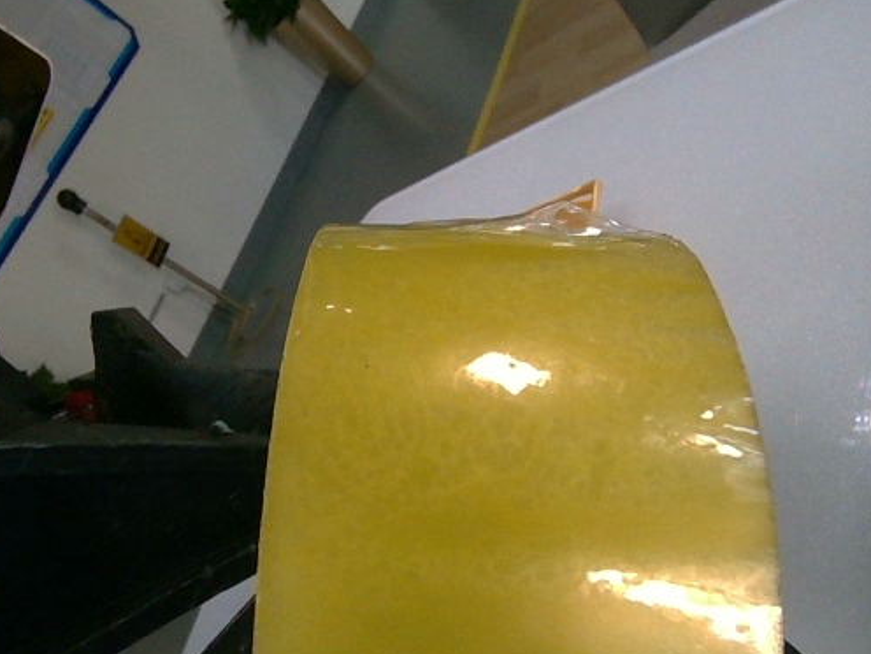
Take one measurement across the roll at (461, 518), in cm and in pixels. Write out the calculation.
Physical span: about 4.7 cm
Endpoints: (264, 518), (773, 518)
Span in the image = 773 - 264 = 509 px
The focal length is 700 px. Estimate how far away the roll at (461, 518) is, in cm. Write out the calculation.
Distance from the camera = focal length * physical span / span in the image = 700 * 4.7 / 509 = 6.5 cm
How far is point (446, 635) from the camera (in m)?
0.062
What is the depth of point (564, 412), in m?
0.067
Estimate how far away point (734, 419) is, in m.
0.068
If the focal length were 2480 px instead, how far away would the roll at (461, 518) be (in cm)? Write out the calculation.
Distance from the camera = focal length * physical span / span in the image = 2480 * 4.7 / 509 = 22.9 cm
